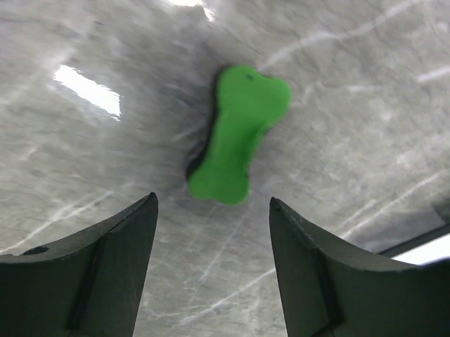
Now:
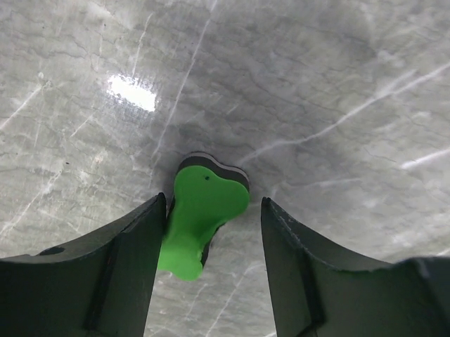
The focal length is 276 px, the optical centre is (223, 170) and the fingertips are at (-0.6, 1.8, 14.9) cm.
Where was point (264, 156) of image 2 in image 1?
[307, 49]
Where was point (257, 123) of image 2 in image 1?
[306, 8]
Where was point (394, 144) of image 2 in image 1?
[415, 54]
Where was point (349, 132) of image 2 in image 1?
[384, 34]
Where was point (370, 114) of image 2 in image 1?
[403, 16]
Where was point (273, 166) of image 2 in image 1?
[314, 61]
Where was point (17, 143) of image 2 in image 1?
out of view
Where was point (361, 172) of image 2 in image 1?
[385, 80]
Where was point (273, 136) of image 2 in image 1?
[319, 26]
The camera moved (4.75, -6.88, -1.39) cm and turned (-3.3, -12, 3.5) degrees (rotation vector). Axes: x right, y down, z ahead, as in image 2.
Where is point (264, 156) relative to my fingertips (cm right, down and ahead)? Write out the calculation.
Same point in image 1: (307, 49)
Lens distortion: small
Without the rotation = (307, 49) rotated by (3.3, 12, -3.5) degrees = (370, 10)
Disparity in y = 10 - 156 = -146 px
Pixels from centre = 10 - 170 = -160 px
Depth = (focal length * move down - pixels from centre * move ahead) / disparity = (276 * (-6.88) - (-160) * (-1.39)) / (-146) = (-1898.88 - 222.4) / (-146) = -2121.28 / (-146) = 14.5 cm
Right of the camera = (x - centre x) * depth / focal length = (264 - 223) * 14.5 / 276 = 2.2 cm
Down from the camera = (y - centre y) * depth / focal length = (156 - 170) * 14.5 / 276 = -0.7 cm
Offset = (right, down, depth) - fingertips = (2.2, -0.7, 14.5) - (-0.6, 1.8, 14.9) = (2.8, -2.5, -0.4) cm
Between the fingers? no
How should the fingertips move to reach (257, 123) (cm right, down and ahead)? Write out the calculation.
Same point in image 1: (306, 8)
Lens distortion: small
Without the rotation = (306, 8) rotated by (3.3, 12, -3.5) degrees = (367, -38)
Disparity in y = -38 - 123 = -161 px
Pixels from centre = -38 - 170 = -208 px
Depth = (focal length * move down - pixels from centre * move ahead) / disparity = (276 * (-6.88) - (-208) * (-1.39)) / (-161) = (-1898.88 - 289.12) / (-161) = -2188 / (-161) = 13.6 cm
Right of the camera = (x - centre x) * depth / focal length = (257 - 223) * 13.6 / 276 = 1.7 cm
Down from the camera = (y - centre y) * depth / focal length = (123 - 170) * 13.6 / 276 = -2.3 cm
Offset = (right, down, depth) - fingertips = (1.7, -2.3, 13.6) - (-0.6, 1.8, 14.9) = (2.3, -4.1, -1.3) cm
Between the fingers? no
